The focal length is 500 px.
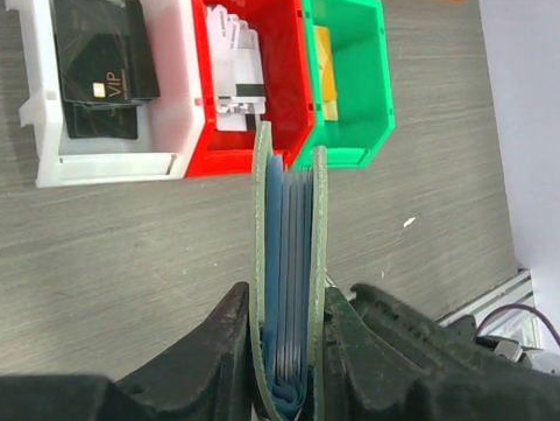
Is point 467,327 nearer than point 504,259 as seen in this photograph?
Yes

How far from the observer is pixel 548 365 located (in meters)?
0.558

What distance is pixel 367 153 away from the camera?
58.1cm

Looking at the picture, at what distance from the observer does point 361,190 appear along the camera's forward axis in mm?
637

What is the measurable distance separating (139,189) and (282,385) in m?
0.363

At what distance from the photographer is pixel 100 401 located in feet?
0.128

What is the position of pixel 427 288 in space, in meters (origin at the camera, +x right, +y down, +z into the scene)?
(0.213, 0.112, 0.714)

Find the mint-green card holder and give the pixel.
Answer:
(261,217)

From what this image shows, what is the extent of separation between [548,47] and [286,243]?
32.93 inches

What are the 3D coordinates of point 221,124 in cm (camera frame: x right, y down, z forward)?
(-5.7, -8.4, 50.2)

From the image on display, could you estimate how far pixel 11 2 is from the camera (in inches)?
15.31

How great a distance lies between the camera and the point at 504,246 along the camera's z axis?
0.858m

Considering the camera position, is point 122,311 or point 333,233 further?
point 333,233

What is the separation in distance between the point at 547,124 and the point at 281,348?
83.9 cm

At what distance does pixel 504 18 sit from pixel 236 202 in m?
0.609

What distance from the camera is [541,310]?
87.8cm

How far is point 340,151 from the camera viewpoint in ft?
1.814

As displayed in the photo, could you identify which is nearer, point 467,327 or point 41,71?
point 41,71
